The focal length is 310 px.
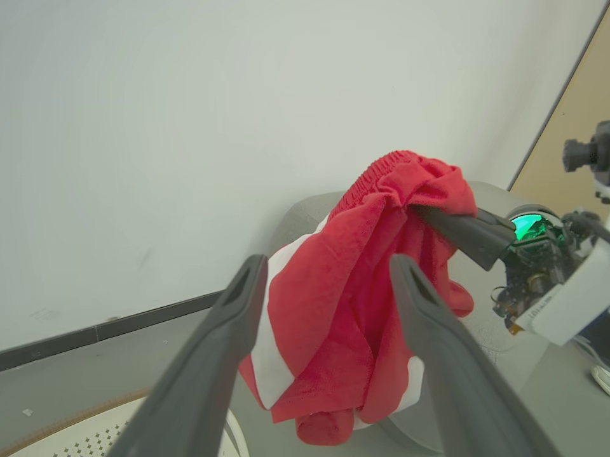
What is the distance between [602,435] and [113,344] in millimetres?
1149

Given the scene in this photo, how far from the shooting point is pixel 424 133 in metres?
0.924

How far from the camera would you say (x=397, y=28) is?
643 millimetres

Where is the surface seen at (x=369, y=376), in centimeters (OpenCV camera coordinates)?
(5.2, 12.3, 25.2)

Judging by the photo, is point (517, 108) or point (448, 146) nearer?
point (448, 146)

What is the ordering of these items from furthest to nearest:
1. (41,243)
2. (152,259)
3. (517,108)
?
1. (517,108)
2. (152,259)
3. (41,243)

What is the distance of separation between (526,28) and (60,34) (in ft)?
4.136

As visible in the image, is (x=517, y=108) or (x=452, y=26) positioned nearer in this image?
(x=452, y=26)

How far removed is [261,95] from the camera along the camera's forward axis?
1.851ft

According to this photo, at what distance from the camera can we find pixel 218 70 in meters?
0.501

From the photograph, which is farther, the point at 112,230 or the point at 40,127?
the point at 112,230

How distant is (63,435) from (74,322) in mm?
258

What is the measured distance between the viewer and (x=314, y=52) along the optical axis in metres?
0.575

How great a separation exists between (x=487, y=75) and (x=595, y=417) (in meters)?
1.043

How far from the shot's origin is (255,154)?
2.053 ft

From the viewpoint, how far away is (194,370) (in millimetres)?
67

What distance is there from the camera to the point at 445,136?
100.5cm

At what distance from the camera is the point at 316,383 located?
254 millimetres

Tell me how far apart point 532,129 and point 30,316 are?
1.981 meters

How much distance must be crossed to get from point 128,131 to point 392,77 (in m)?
0.569

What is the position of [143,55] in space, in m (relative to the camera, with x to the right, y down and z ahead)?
(-0.223, -0.239, 0.435)

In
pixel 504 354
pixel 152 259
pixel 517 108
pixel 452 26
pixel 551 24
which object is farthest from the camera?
pixel 517 108

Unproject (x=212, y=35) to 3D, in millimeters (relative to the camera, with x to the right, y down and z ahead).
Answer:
(-139, -289, 466)
